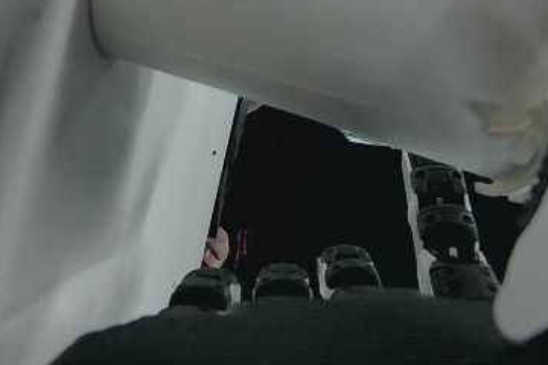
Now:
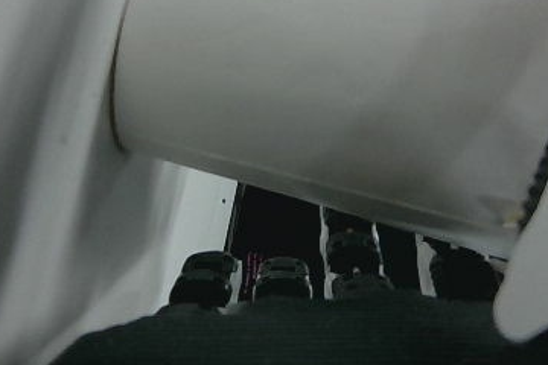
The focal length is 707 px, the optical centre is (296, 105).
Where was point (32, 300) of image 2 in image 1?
[2, 187]
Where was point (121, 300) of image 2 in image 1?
[102, 221]
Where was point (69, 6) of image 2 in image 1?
out of view
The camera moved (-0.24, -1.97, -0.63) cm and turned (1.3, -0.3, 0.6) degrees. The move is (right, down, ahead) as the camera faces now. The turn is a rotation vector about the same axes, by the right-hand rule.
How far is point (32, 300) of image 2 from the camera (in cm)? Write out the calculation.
In image 1: (2, 187)
Lens distortion: small
Without the rotation = (2, 187) rotated by (-1.3, 0.3, -0.6) degrees = (6, 206)
Parallax in y = 206 - 300 = -94 px
Pixels from centre = 206 - 105 = 101 px
Depth = (focal length × move down - pixels from centre × move ahead) / parallax = (707 × (-1.97) - 101 × (-0.63)) / (-94) = (-1392.79 - (-63.63)) / (-94) = -1329.16 / (-94) = 14.1 cm
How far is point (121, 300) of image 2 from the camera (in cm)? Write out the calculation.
In image 1: (102, 221)
Lens distortion: small
Without the rotation = (102, 221) rotated by (-1.3, 0.3, -0.6) degrees = (107, 239)
Parallax in y = 239 - 300 = -61 px
Pixels from centre = 239 - 105 = 134 px
Depth = (focal length × move down - pixels from centre × move ahead) / parallax = (707 × (-1.97) - 134 × (-0.63)) / (-61) = (-1392.79 - (-84.42)) / (-61) = -1308.37 / (-61) = 21.4 cm
